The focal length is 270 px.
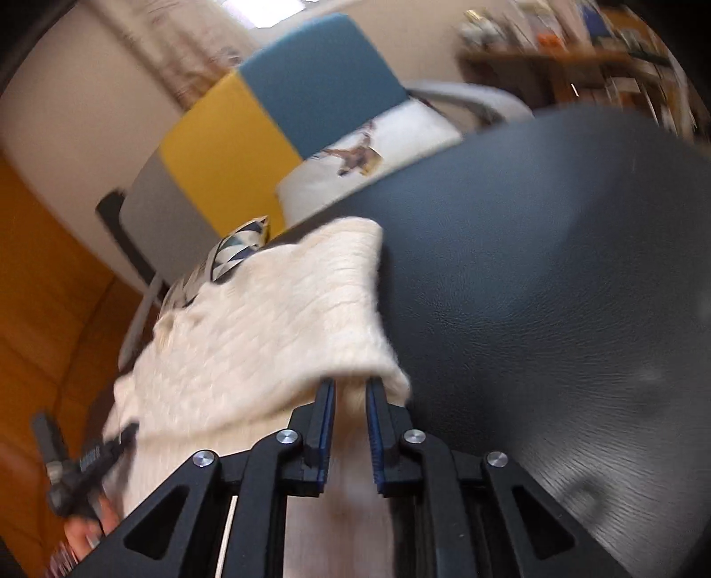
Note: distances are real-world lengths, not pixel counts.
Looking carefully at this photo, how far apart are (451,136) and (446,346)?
512 mm

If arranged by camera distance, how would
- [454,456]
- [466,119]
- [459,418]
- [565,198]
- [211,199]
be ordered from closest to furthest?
1. [454,456]
2. [459,418]
3. [565,198]
4. [466,119]
5. [211,199]

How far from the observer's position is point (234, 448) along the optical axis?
145 mm

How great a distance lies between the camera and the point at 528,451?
9.3cm

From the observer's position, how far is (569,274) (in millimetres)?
124

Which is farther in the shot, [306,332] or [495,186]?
[495,186]

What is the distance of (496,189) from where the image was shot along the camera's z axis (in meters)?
0.192

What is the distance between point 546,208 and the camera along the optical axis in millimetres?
155

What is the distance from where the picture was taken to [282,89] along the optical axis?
56.1cm

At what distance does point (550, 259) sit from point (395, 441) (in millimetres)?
146

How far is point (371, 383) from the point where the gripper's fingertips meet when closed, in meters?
0.023

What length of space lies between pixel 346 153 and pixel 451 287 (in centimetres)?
51.9

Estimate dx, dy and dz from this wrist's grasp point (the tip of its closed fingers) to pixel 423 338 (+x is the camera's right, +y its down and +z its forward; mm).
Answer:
(42, -19, 29)

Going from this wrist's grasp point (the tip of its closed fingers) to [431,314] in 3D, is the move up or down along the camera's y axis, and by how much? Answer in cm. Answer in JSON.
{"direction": "up", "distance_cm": 3.3}

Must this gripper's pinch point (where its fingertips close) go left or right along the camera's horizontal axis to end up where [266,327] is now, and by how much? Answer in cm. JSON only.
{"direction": "left", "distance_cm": 6.2}

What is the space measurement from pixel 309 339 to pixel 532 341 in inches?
4.71

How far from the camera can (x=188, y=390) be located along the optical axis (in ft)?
0.675

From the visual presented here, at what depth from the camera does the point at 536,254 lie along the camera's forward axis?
0.144 meters

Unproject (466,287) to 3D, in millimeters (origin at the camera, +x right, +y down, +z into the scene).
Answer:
(73, -13, 161)

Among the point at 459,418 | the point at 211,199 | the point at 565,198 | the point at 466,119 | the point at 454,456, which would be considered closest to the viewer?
the point at 454,456

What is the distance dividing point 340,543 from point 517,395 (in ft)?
0.370

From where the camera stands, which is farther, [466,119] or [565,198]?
[466,119]

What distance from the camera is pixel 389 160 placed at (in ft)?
1.652

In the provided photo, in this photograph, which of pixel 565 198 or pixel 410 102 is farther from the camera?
pixel 410 102

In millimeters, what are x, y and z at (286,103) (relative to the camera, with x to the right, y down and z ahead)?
(-178, -567, 586)

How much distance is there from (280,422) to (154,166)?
38.14 inches

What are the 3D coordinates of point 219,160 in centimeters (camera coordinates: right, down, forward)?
(-39.5, -44.6, 66.9)
